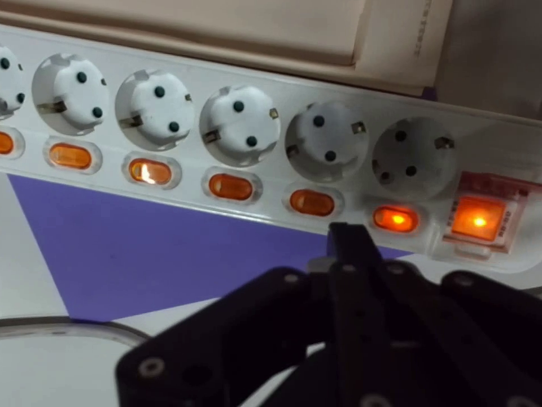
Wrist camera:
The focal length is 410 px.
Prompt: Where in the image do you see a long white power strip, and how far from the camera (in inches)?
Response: column 250, row 73, 8 inches

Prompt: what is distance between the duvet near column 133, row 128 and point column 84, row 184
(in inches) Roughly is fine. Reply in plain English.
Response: I can't spot any duvet.

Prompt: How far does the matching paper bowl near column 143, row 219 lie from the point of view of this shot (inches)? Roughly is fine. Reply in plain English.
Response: I don't see a matching paper bowl.

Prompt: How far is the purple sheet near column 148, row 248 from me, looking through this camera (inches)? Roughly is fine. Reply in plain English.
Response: About 11 inches from the camera.

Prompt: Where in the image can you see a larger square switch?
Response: column 479, row 219

